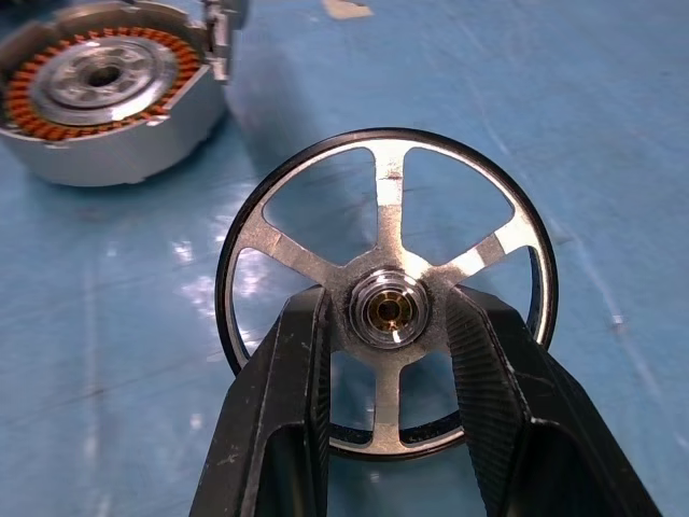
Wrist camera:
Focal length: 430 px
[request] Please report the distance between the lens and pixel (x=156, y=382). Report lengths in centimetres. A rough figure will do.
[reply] Maybe 14 cm.
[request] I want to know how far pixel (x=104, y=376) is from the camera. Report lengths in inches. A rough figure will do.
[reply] About 6 in from the camera.
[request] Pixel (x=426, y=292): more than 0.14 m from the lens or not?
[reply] no
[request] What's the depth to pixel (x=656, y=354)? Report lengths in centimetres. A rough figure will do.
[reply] 15 cm.
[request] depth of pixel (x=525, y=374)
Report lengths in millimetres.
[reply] Its depth is about 65 mm.
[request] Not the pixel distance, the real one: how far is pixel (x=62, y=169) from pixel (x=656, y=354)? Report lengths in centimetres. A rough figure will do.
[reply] Straight line: 22 cm.
